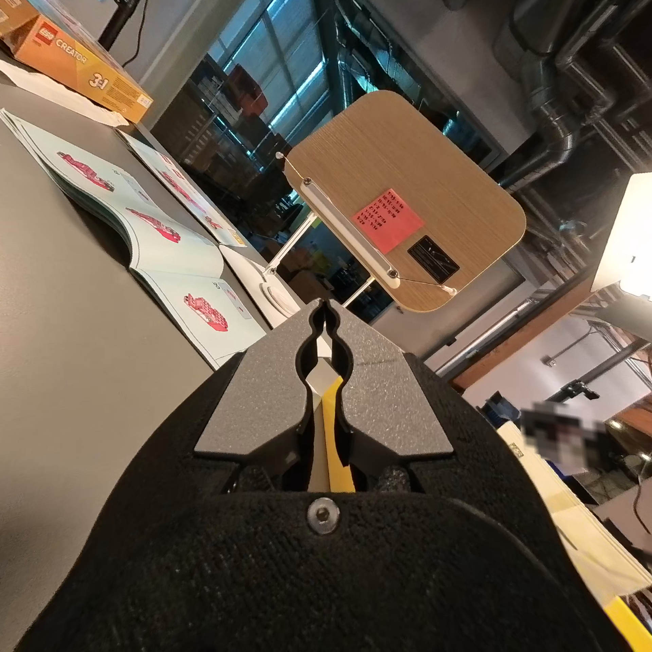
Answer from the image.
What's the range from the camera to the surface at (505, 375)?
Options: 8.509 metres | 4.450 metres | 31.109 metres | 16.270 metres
4.450 metres
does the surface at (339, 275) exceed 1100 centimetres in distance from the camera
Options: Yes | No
No
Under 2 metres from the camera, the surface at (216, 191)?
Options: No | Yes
No
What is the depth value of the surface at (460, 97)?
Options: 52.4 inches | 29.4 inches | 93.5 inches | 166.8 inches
93.5 inches
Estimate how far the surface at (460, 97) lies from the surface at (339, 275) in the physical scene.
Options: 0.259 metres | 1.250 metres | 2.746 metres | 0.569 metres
2.746 metres
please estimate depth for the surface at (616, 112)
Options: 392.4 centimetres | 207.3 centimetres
207.3 centimetres
